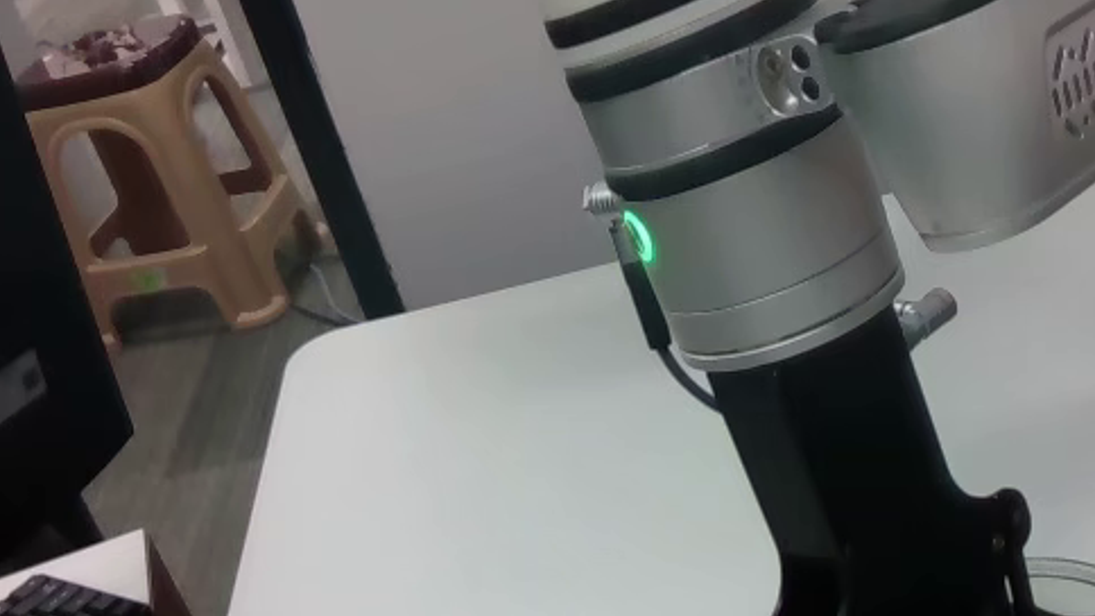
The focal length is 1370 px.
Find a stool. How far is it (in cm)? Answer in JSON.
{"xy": [123, 87], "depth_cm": 213.5}
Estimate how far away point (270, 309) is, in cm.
233.5
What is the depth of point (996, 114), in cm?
26.6
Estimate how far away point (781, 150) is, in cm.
28.8
